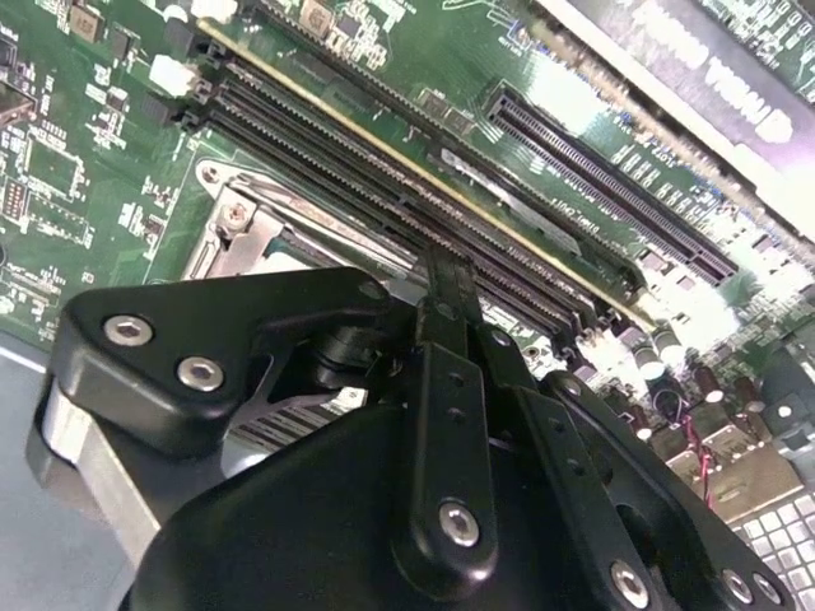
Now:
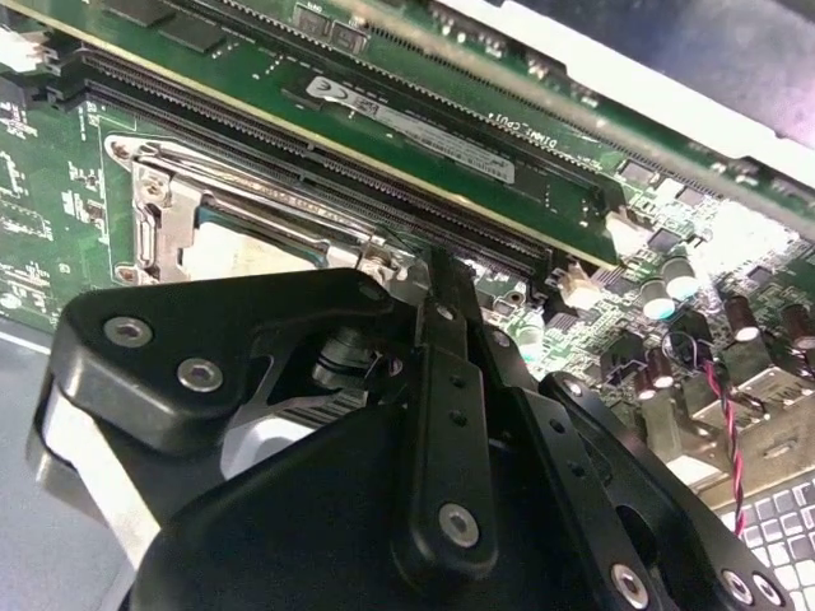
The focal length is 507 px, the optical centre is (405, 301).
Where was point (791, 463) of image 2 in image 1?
[742, 504]
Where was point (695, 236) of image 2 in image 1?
[684, 315]
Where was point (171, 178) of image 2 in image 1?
[256, 207]
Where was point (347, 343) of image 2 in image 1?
moved
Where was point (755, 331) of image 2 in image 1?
[721, 394]
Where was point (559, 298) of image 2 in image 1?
[580, 354]
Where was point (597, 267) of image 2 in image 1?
[629, 325]
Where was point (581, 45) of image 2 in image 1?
[771, 176]
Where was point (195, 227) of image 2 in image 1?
[263, 255]
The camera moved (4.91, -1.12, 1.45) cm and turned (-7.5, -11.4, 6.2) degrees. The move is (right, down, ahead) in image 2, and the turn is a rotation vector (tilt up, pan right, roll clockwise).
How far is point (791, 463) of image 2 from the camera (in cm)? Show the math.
Same point in image 1: (742, 504)
Lens distortion: small
Corrected for the turn = (742, 504) rotated by (7.5, 11.4, -6.2) degrees = (913, 411)
Disparity in x = 913 − 791 = 122 px
Pixels from centre = 913 − 405 = 508 px
Depth = (focal length × move right − pixels from centre × move ahead) ÷ disparity = (507 × 4.91 − 508 × 1.45) ÷ 122 = (2489.37 − 736.6) ÷ 122 = 1752.77 ÷ 122 = 14.4 cm
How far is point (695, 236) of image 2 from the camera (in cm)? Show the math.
Same point in image 1: (684, 315)
Lens distortion: small
Corrected for the turn = (684, 315) rotated by (7.5, 11.4, -6.2) degrees = (833, 204)
Disparity in x = 833 − 695 = 138 px
Pixels from centre = 833 − 405 = 428 px
Depth = (focal length × move right − pixels from centre × move ahead) ÷ disparity = (507 × 4.91 − 428 × 1.45) ÷ 138 = (2489.37 − 620.6) ÷ 138 = 1868.77 ÷ 138 = 13.5 cm
